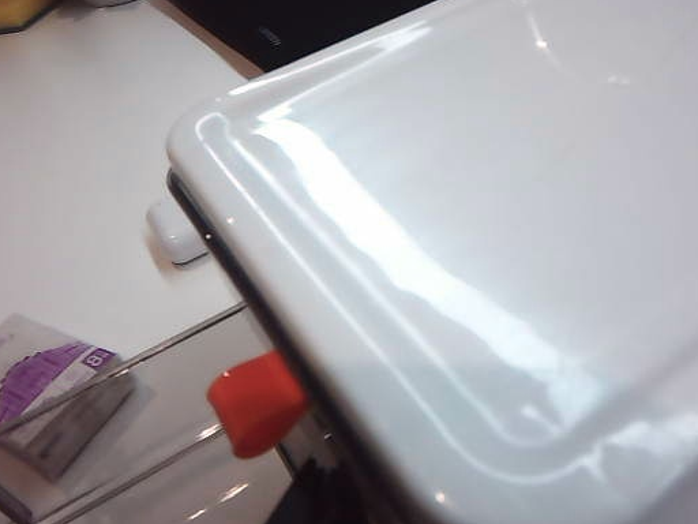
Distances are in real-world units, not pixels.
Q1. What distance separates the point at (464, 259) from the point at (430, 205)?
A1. Approximately 0.7 inches.

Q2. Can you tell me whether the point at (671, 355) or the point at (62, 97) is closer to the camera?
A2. Going with the point at (671, 355).

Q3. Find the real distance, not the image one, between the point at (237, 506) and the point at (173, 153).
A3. Close to 6.6 inches.

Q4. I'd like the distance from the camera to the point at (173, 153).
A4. Around 5.5 inches.

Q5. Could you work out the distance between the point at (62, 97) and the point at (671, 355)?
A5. It comes to 25.0 inches.

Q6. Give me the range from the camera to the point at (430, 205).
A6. It's roughly 4.5 inches from the lens.

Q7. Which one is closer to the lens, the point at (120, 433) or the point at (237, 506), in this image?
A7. The point at (237, 506), I think.

